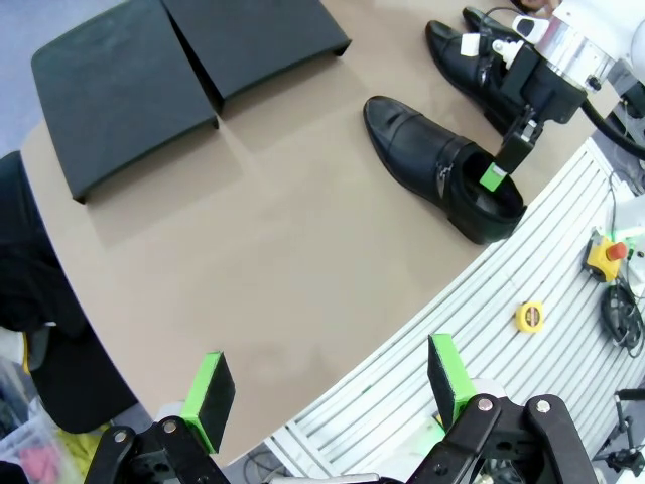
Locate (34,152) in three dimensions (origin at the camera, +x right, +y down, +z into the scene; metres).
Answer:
(-0.462, -0.152, 0.440)

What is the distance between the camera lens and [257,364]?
0.43m

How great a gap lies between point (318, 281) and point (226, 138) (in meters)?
0.24

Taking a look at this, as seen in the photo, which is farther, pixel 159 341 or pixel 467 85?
pixel 467 85

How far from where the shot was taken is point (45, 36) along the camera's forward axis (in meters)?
1.49

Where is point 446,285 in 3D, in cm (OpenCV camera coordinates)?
(16.9, 5.2, 48.4)

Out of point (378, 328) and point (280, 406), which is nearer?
point (280, 406)

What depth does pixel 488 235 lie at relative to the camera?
0.46m

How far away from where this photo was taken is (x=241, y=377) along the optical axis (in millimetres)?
420

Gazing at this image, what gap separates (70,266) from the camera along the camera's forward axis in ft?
1.36

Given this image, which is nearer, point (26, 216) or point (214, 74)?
point (214, 74)

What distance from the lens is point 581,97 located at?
29.6 cm

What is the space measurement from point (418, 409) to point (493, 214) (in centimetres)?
35.4

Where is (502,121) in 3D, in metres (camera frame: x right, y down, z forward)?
(0.297, -0.211, 0.538)

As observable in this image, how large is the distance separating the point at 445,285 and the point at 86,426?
1.01m

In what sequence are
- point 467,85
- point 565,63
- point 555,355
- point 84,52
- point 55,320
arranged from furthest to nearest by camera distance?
1. point 55,320
2. point 555,355
3. point 467,85
4. point 84,52
5. point 565,63

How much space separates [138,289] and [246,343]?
155 mm

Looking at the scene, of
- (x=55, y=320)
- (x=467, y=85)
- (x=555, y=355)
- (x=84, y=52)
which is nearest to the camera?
(x=84, y=52)

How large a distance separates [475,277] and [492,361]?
16.1 cm

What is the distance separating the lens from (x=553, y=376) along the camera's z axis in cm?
61.9

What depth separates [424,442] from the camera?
0.55m

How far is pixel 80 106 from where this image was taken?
37.8 cm

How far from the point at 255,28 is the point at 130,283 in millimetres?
387
